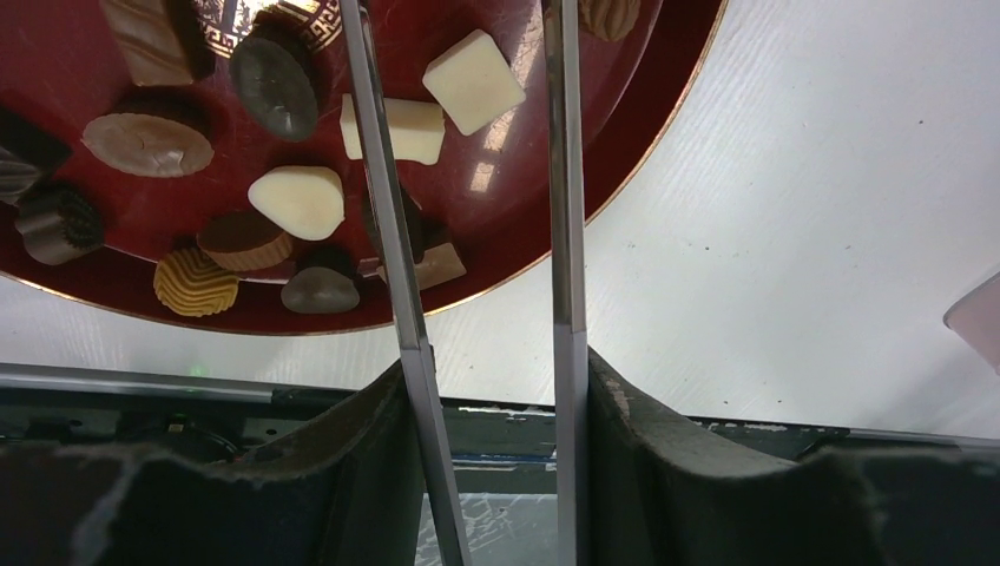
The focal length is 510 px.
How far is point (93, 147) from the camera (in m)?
0.168
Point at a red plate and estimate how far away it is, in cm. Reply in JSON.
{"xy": [480, 191], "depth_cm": 22.4}
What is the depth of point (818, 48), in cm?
20.7
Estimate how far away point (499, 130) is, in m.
0.206
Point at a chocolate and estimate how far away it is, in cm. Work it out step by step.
Pixel: (272, 71)
Endpoints: (242, 102), (313, 67)
Size in pixels = sqrt((313 - 242)^2 + (102 - 67)^2) = 79 px
Actual size: about 2.6 cm
Depth = focal length * actual size / size in pixels = 510 * 2.6 / 79 = 16.8 cm
